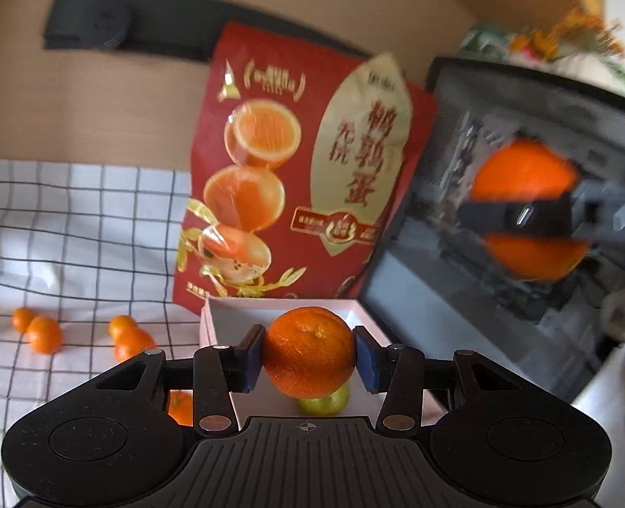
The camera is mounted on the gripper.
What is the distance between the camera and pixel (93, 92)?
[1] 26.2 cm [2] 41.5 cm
1
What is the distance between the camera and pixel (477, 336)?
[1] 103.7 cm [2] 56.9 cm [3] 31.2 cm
3
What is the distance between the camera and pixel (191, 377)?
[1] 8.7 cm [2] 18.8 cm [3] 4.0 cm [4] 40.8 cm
1
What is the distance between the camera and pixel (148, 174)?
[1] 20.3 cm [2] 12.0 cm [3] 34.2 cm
3
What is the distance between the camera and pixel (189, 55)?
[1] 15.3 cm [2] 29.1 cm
2
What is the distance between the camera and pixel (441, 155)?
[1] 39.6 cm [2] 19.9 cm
1
